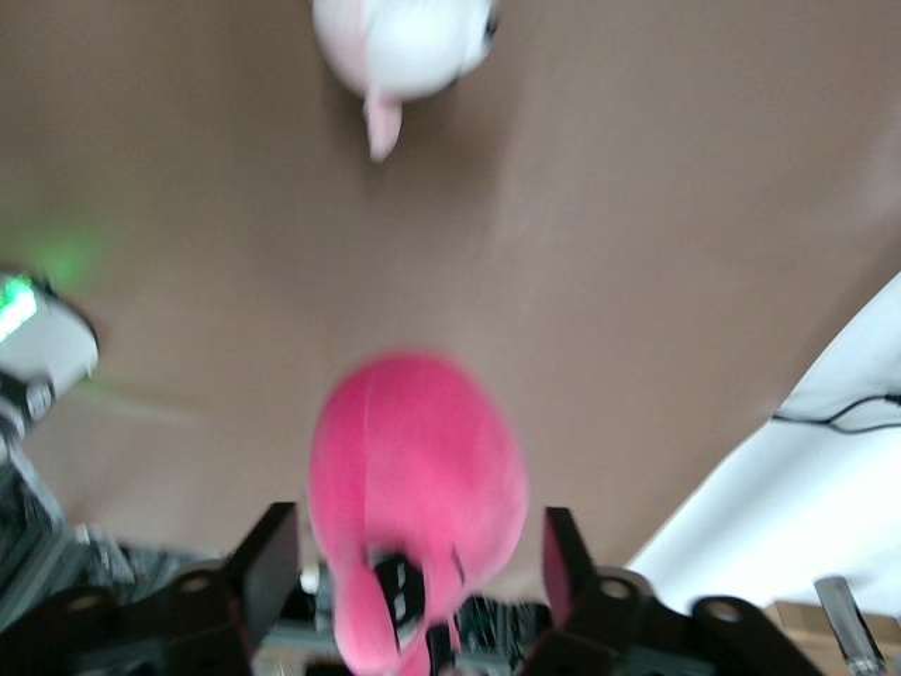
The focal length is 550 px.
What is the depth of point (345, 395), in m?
0.314
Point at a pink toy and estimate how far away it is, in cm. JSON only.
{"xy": [420, 489], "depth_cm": 26.6}
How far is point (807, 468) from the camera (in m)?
0.851
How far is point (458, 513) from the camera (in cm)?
26.9
